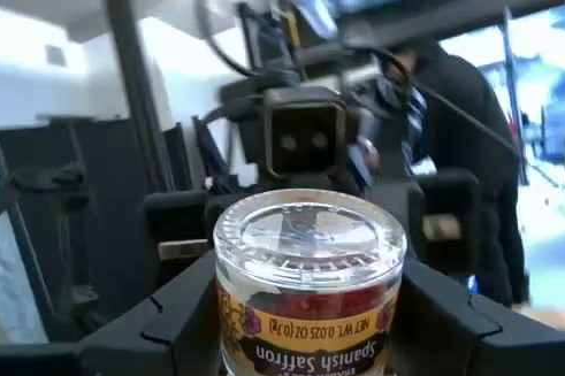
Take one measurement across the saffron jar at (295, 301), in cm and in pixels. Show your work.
True size ≈ 3.7 cm
Edges: (219, 301), (396, 301)
Apparent size = 396 - 219 = 177 px
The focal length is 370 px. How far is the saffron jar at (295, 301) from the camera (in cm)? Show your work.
Distance = focal length * true size / apparent size = 370 * 3.7 / 177 = 7.7 cm
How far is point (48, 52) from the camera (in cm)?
355.4
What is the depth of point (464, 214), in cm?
20.4
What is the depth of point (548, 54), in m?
3.756
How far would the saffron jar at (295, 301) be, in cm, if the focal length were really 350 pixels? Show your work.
Distance = focal length * true size / apparent size = 350 * 3.7 / 177 = 7.3 cm
